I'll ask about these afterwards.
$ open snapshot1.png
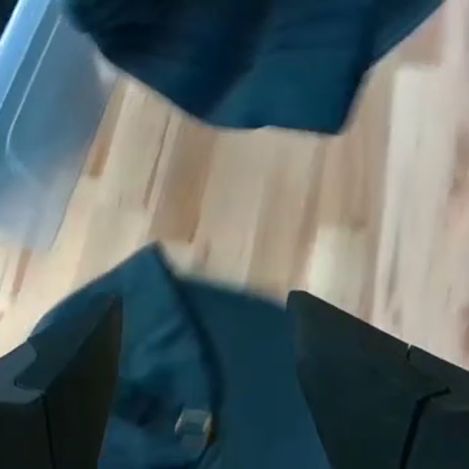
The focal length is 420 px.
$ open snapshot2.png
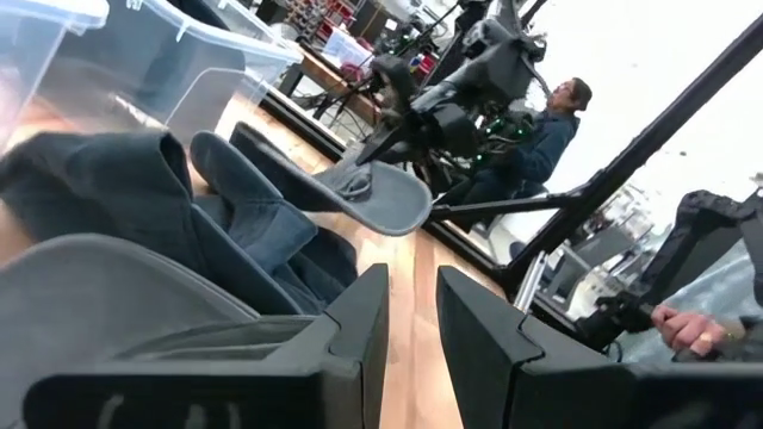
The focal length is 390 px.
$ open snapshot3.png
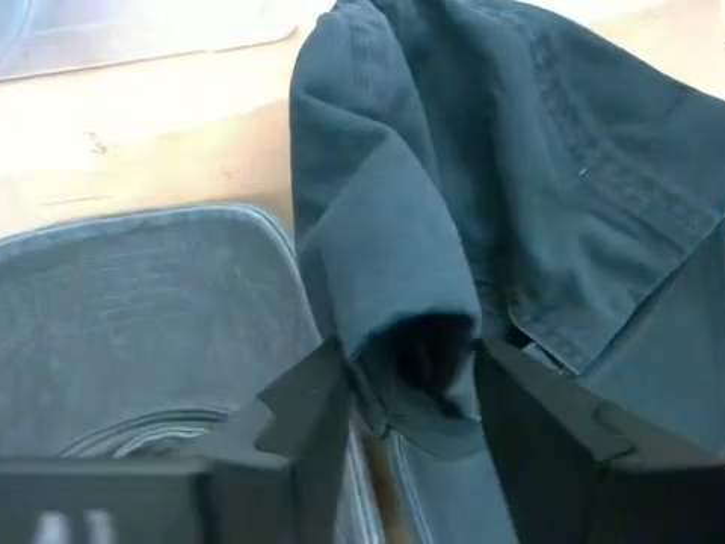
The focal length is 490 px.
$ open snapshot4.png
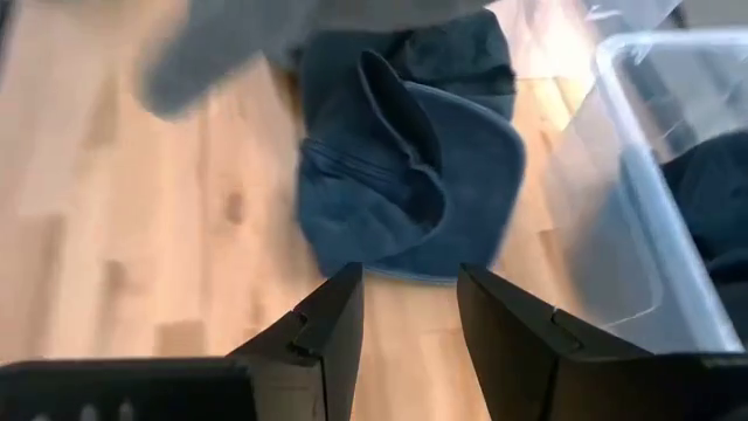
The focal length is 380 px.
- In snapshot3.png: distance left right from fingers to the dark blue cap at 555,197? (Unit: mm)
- Right: 53 millimeters
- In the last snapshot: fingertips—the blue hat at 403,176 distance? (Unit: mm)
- Approx. 263 millimeters
